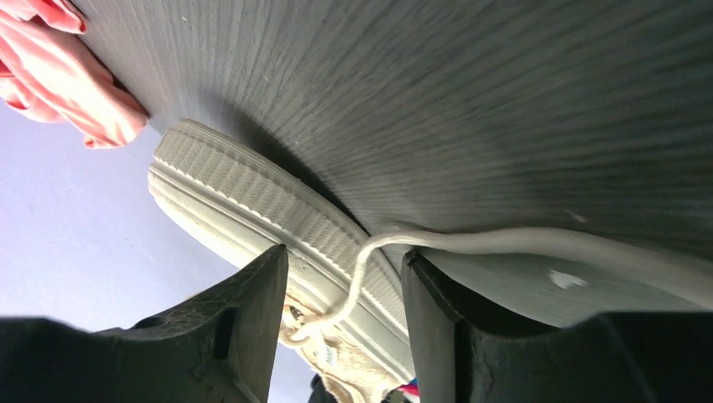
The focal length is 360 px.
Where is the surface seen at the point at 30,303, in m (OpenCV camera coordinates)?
(-0.503, 0.153, 0.564)

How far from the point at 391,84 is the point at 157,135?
656 millimetres

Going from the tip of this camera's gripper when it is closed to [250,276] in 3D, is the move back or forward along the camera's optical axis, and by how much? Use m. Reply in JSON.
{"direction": "back", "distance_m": 0.046}

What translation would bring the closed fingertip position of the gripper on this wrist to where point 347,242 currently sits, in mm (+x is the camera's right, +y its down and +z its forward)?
(1, -2, 13)

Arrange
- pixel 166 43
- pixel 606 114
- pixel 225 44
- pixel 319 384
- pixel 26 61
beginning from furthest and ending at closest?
pixel 319 384 → pixel 26 61 → pixel 166 43 → pixel 225 44 → pixel 606 114

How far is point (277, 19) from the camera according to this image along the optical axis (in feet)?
0.255

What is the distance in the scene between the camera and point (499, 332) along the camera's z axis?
0.198 ft

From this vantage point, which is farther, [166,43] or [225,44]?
[166,43]

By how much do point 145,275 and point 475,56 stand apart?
0.701 m

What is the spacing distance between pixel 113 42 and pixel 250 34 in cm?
19.1

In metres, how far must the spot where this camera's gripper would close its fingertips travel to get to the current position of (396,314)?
0.080

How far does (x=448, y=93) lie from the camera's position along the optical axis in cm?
6.1

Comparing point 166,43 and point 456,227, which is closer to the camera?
point 456,227

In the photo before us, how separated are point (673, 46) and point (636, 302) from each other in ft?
0.189

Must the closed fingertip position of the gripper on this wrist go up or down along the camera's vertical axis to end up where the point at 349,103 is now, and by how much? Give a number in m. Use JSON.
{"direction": "up", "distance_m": 0.042}

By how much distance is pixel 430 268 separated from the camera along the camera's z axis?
4.40 inches

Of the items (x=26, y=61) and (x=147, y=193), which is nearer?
(x=26, y=61)

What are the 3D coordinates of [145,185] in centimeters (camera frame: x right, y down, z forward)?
(-35.4, -3.4, 61.9)

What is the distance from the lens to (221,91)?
5.95 inches

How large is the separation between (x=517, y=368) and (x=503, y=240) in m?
0.036

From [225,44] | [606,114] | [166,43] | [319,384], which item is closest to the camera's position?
[606,114]

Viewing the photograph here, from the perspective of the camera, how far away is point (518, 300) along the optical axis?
0.113 metres

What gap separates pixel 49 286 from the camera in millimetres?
572

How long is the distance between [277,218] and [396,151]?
0.243ft

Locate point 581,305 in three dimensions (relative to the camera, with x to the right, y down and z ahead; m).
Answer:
(0.056, 0.024, 0.088)

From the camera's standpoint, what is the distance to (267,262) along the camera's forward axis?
4.64 inches

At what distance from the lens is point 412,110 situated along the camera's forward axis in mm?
71
